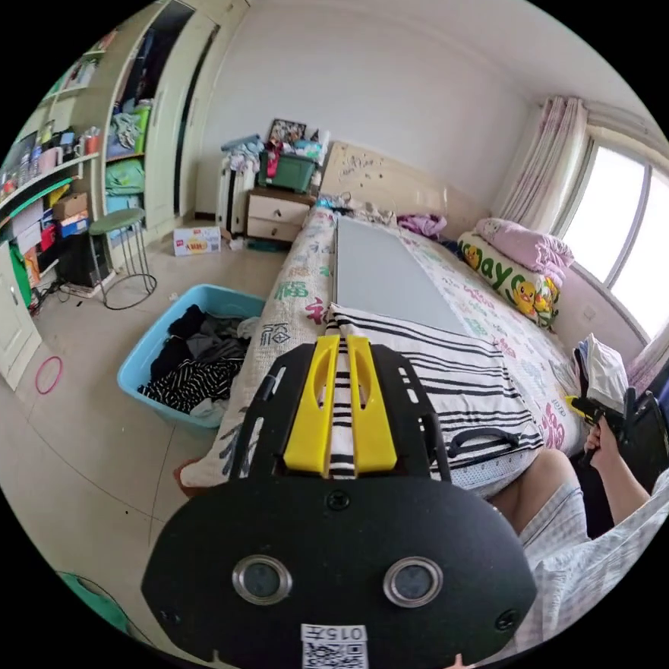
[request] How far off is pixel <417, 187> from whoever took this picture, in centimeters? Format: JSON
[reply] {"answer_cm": 188.0}
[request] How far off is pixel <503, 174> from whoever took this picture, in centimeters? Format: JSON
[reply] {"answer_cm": 164.8}
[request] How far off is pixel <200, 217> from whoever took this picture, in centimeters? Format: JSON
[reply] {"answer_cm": 211.0}
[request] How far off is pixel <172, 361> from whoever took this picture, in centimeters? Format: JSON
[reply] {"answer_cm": 62.5}
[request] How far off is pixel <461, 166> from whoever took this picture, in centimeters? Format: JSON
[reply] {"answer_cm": 169.6}
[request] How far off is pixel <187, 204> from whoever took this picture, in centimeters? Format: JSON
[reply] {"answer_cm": 183.4}
